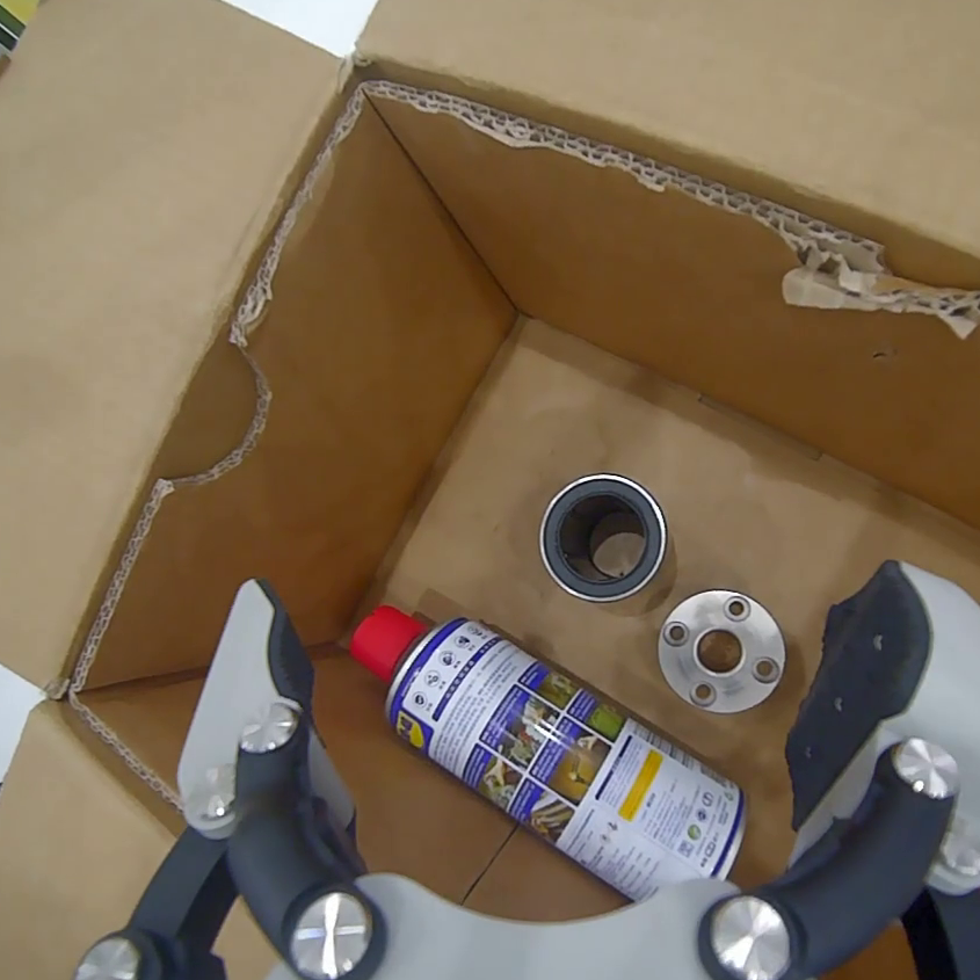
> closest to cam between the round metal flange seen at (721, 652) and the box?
The box.
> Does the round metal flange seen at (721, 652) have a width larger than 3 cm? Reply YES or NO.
YES.
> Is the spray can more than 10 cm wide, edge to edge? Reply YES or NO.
NO.
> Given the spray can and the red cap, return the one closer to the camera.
The spray can.
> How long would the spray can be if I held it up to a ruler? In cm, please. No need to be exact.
19 cm.
